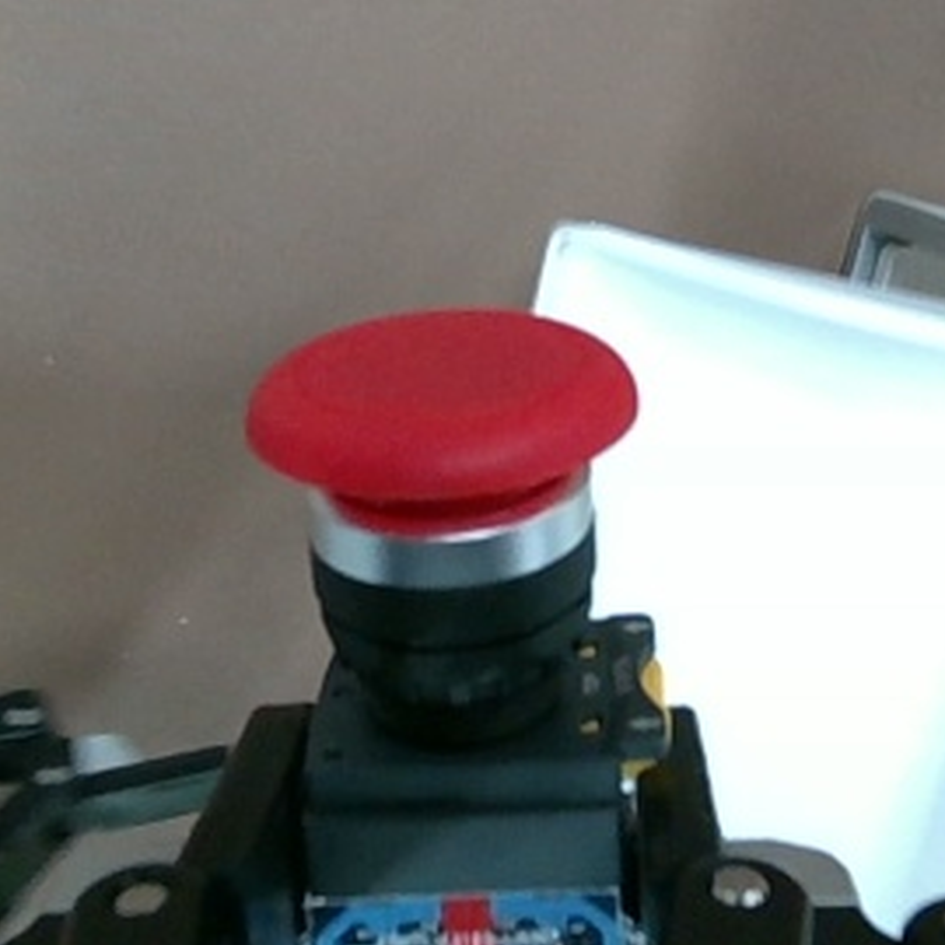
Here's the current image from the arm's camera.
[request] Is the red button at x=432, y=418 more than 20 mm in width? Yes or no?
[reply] yes
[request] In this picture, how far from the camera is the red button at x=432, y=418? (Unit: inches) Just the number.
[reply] 5
